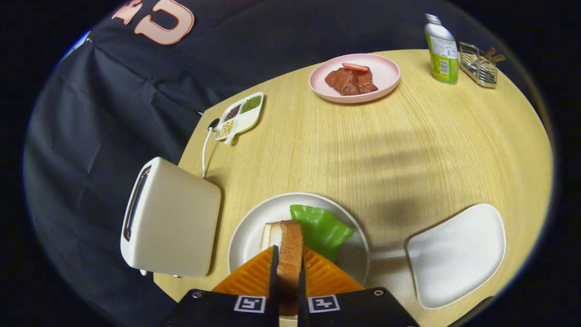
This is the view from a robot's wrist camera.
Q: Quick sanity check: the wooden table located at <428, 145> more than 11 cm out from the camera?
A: Yes.
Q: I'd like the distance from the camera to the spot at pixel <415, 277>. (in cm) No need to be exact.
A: 13 cm.
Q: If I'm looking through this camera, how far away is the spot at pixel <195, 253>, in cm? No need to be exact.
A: 24 cm.
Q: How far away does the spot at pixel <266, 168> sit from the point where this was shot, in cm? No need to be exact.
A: 34 cm.
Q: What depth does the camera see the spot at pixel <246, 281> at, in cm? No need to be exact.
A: 8 cm.
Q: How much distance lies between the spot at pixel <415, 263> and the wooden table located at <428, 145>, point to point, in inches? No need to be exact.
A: 7 in.
